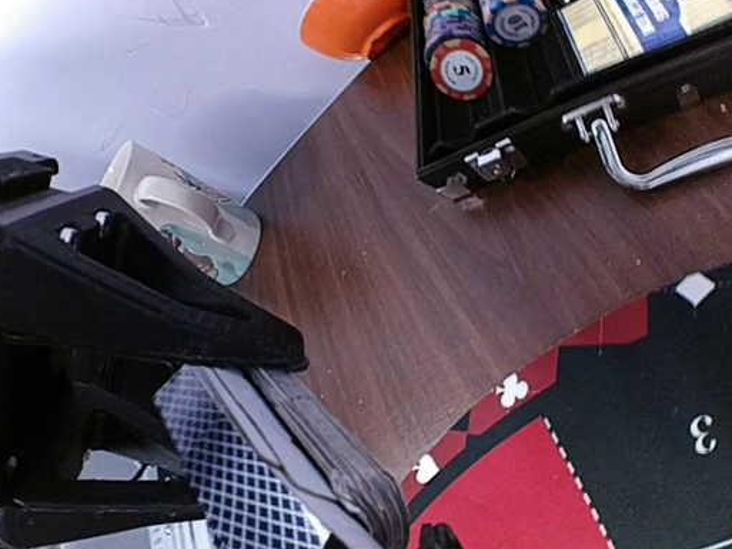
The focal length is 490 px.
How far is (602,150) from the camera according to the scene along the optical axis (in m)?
0.20

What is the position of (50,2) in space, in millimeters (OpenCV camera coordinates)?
(-294, -252, 336)

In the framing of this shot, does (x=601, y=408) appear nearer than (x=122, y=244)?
No

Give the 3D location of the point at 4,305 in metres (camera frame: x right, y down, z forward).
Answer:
(-0.071, 0.006, 0.077)

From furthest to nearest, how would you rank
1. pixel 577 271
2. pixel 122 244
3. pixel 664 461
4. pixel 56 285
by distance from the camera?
pixel 577 271
pixel 664 461
pixel 122 244
pixel 56 285

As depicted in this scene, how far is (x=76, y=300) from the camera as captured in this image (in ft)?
0.28

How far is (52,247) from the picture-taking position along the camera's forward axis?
0.08 meters

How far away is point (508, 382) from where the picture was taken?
0.701 ft

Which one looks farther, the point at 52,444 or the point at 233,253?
the point at 233,253

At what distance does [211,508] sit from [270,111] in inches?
17.44

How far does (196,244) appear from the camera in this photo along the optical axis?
0.38m

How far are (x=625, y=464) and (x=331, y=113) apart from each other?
0.36 m

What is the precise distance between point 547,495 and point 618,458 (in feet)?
0.11

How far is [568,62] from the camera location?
22.4cm

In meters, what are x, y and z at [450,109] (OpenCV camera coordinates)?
(0.052, -0.104, 0.289)

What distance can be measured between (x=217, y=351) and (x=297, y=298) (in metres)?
0.25

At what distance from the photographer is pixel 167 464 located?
14.0 cm

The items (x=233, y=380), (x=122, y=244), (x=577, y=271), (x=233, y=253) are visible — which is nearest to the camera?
(x=233, y=380)

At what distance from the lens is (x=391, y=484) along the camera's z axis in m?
0.09

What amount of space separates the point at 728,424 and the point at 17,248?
219mm

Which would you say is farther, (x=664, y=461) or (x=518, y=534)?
(x=518, y=534)

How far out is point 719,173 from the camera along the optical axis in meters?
0.17

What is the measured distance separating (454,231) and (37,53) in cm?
42.8
